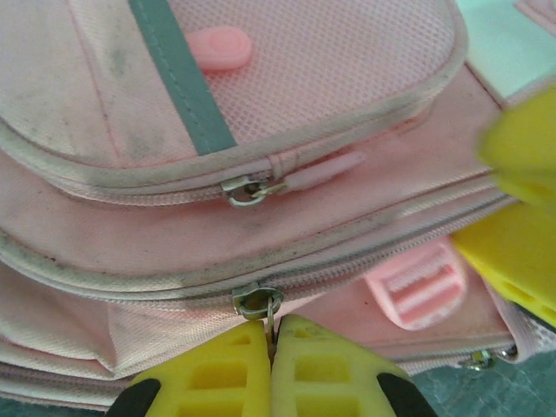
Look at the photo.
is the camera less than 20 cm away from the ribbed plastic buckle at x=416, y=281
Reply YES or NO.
YES.
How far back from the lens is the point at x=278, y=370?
6.4 cm.
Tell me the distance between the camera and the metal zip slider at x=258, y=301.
9.3 cm.
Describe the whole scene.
A pale pink fabric bag with some dark marks fills most of the view, with a mesh panel, a grey-green strip and metal zips. Yellow gripper fingers come in from the bottom edge and meet at one of the zip pulls. More yellow shapes are at the right, and a greenish surface shows at the bottom right.
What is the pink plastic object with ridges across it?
A strap buckle
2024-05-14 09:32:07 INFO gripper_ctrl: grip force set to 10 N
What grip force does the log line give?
The grip force was set to 10 N.
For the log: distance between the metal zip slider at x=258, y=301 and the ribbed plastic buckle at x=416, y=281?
7.2 cm.
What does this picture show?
It shows a close-up of a pale pink bag with several zips, with a yellow gripper at the bottom of the view.
